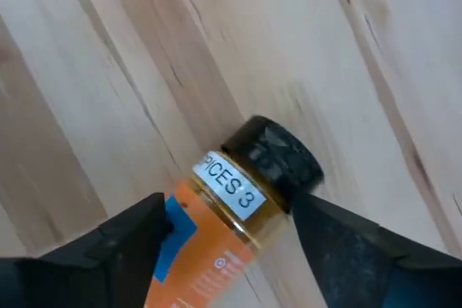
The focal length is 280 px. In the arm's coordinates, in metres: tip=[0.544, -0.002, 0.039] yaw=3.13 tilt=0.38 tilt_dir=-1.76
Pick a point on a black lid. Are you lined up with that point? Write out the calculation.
Black lid: pixel (269, 150)
Going straight down, the gripper lands at: (231, 204)
Gap right in the picture ~ 0.014 m
Gap up in the picture ~ 0.021 m
Picture right, in the arm's axes = (cos(yaw), sin(yaw)) = (cos(3.13), sin(3.13)) = (-1.000, 0.012)
Picture up, in the arm's axes = (-sin(yaw), cos(yaw)) = (-0.012, -1.000)
Move = gap right * picture right + gap up * picture up = 0.014 * (-1.000, 0.012) + 0.021 * (-0.012, -1.000) = (-0.014, -0.021) m
Goal = tip + move = (0.544, -0.002) + (-0.014, -0.021) = (0.530, -0.023) m
Length of the move = sqrt((-0.014)**2 + (-0.021)**2) = 0.025 m
Lined up (within 0.02 m)? 0.025 >= 0.02, so no
